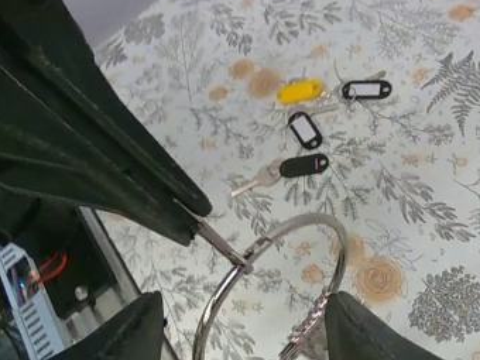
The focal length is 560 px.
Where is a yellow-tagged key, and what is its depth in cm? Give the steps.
Location: (300, 91)
Edge pixels: (277, 96), (323, 87)
Size in pixels = sqrt((323 - 277)^2 + (96 - 87)^2) = 47 px
True size: about 4.8 cm
Depth = focal length * true size / size in pixels = 560 * 4.8 / 47 = 57.2 cm
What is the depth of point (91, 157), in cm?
15.4
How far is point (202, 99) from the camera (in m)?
0.62
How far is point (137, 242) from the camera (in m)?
0.57
